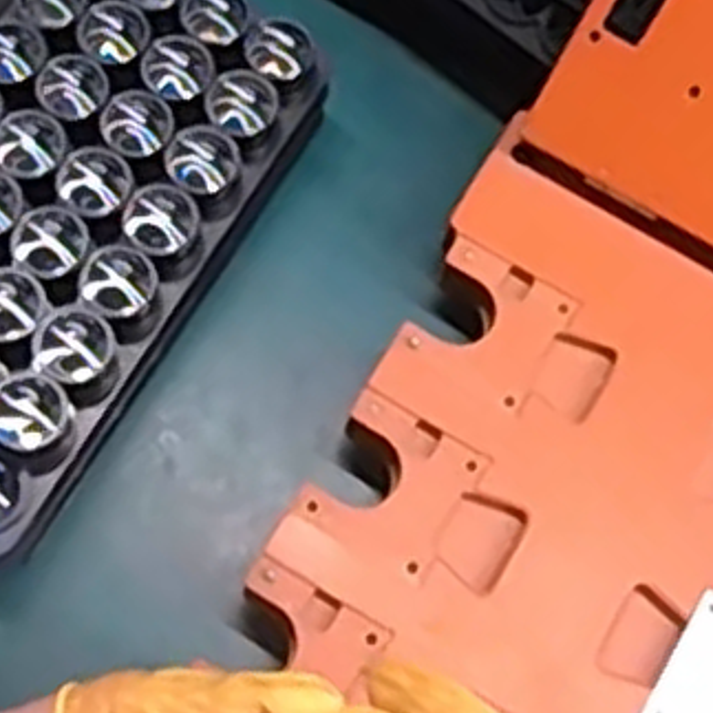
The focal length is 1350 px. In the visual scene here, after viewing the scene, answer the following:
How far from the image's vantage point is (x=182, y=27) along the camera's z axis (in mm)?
425

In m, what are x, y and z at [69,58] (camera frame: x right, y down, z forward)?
(-0.089, -0.093, 0.415)

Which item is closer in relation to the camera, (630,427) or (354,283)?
(630,427)

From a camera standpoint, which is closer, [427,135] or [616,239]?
[616,239]

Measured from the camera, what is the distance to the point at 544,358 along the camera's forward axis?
42.1 centimetres

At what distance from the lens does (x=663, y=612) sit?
399 millimetres

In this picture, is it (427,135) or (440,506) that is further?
(427,135)

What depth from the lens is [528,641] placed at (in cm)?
39.2

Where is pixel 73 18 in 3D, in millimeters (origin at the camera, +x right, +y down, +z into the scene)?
(-89, -106, 420)

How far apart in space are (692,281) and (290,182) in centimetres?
13.8

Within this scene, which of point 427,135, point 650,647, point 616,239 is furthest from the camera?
point 427,135

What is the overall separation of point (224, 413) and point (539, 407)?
101 millimetres

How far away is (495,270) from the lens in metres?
0.429

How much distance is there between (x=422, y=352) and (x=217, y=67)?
0.110 m

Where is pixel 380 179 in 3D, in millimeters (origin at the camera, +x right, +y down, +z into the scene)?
(8, -62, 475)

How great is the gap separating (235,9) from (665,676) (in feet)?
0.791

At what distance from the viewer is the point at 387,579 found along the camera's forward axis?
394mm

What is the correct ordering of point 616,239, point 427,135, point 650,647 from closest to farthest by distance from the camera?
1. point 650,647
2. point 616,239
3. point 427,135

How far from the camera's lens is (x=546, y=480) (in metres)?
0.408

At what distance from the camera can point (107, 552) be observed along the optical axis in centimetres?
42.0

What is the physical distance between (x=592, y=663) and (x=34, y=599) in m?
0.170

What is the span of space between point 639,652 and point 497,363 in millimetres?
94

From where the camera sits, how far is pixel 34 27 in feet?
1.366
